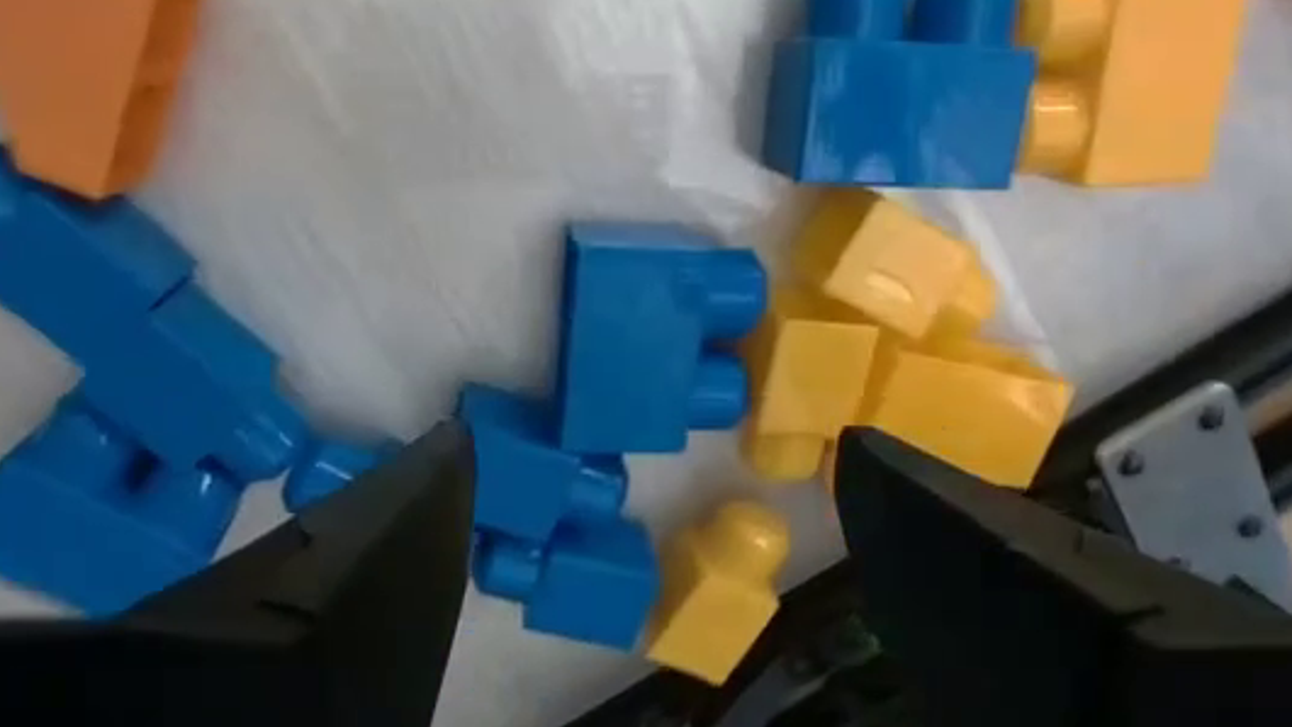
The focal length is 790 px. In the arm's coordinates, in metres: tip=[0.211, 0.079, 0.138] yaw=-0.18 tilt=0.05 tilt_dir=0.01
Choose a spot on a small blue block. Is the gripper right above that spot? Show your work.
Small blue block: pixel (96, 523)
Where the gripper would land: (606, 242)
Offset right in the image ≈ -0.152 m
Offset up in the image ≈ -0.082 m
Image right, in the arm's axes = (cos(yaw), sin(yaw)) = (cos(-0.18), sin(-0.18)) = (0.984, -0.179)
Image up, in the arm's axes = (-sin(yaw), cos(yaw)) = (0.179, 0.984)
Move = offset right · image right + offset up · image up = -0.152 · (0.984, -0.179) + (-0.082) · (0.179, 0.984) = (-0.164, -0.053) m
Goal = tip + move = (0.211, 0.079) + (-0.164, -0.053) = (0.047, 0.026) m
Distance to move = √((-0.164)² + (-0.053)²) = 0.172 m
Lined up (within 0.02 m)? 0.172 ≥ 0.02, so no
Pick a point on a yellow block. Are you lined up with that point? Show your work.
Yellow block: pixel (1135, 10)
Where the gripper would land: (606, 242)
Offset right in the image ≈ 0.143 m
Offset up in the image ≈ 0.063 m
Image right, in the arm's axes = (cos(yaw), sin(yaw)) = (cos(-0.18), sin(-0.18)) = (0.984, -0.179)
Image up, in the arm's axes = (-sin(yaw), cos(yaw)) = (0.179, 0.984)
Move = offset right · image right + offset up · image up = 0.143 · (0.984, -0.179) + 0.063 · (0.179, 0.984) = (0.152, 0.036) m
Goal = tip + move = (0.211, 0.079) + (0.152, 0.036) = (0.363, 0.115) m
Distance to move = √(0.152² + 0.036²) = 0.156 m
Lined up (within 0.02 m)? 0.156 ≥ 0.02, so no
